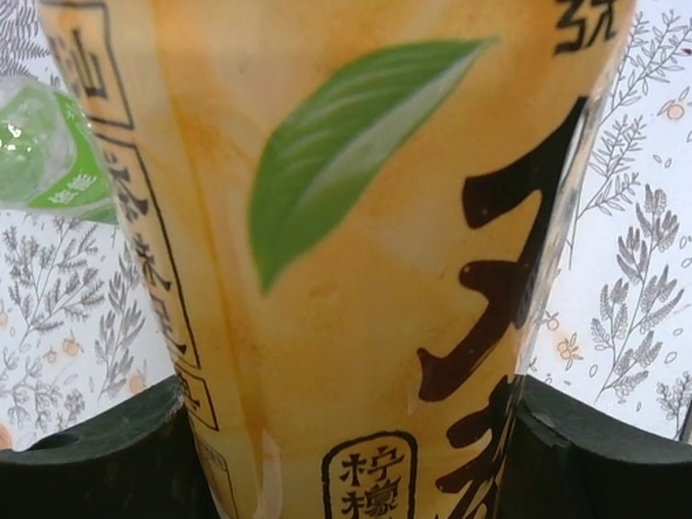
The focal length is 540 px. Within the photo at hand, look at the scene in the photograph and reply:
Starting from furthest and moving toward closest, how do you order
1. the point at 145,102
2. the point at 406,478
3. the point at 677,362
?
the point at 677,362 > the point at 406,478 > the point at 145,102

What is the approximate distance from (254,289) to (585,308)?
255mm

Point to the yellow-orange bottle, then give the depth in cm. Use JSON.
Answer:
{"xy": [359, 288], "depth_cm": 6.2}

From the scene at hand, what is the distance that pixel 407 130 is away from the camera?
0.053 metres

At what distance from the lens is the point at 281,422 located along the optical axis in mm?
74

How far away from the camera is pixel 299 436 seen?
75 millimetres

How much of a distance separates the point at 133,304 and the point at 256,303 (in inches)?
13.08

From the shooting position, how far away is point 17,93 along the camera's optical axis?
0.256m

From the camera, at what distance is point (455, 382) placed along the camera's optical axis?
0.240 ft

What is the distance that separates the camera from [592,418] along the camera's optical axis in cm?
9.0

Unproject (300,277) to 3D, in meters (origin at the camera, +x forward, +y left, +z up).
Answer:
(0.061, 0.005, -0.002)

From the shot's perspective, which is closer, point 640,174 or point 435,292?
point 435,292

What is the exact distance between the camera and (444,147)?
0.055m

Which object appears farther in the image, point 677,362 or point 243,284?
point 677,362

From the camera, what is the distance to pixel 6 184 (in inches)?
10.10

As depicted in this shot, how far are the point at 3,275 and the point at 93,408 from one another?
12.8cm

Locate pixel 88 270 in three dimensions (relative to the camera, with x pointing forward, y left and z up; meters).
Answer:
(0.380, 0.182, -0.008)

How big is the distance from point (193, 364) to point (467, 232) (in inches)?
1.65
